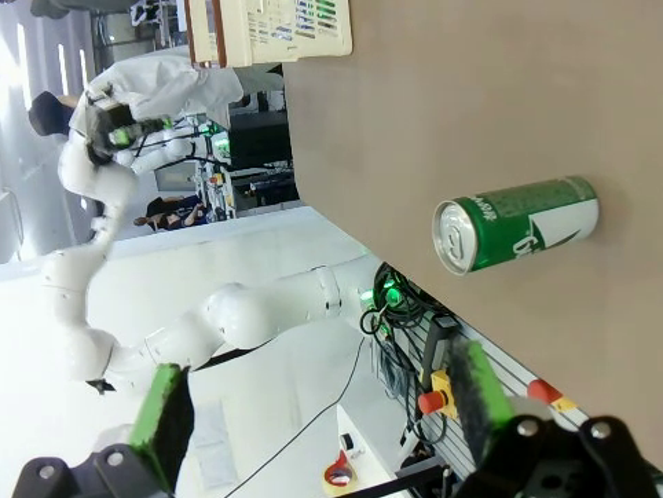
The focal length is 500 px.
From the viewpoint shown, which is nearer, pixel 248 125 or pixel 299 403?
pixel 299 403

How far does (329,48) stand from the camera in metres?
0.701

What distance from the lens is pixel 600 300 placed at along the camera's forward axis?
0.374m

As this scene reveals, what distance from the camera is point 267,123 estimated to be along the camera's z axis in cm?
317.3

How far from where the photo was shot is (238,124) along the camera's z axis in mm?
3196

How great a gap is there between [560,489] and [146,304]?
2030mm

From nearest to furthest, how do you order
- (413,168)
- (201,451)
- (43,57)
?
(413,168) < (201,451) < (43,57)

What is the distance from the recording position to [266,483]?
2393mm

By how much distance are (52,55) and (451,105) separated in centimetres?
582.5

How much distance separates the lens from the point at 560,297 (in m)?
0.421

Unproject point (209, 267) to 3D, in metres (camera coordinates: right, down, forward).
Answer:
(-0.502, 0.079, 2.000)

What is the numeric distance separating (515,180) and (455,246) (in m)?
0.159

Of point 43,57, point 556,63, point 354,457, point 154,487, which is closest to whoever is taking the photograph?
point 154,487

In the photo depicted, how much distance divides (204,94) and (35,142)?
10.808 ft

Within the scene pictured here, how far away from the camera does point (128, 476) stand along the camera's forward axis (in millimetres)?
89

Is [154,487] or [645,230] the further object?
[645,230]

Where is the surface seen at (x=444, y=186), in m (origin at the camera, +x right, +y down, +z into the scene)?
(0.135, -0.073, 0.572)

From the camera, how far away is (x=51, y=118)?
171.9 cm

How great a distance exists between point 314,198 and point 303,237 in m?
1.069

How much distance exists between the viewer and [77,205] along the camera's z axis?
17.593ft

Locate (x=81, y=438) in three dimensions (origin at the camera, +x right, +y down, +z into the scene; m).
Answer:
(-1.142, 0.882, 1.966)

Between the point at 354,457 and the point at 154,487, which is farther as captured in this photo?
the point at 354,457

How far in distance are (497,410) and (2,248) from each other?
383.4 centimetres
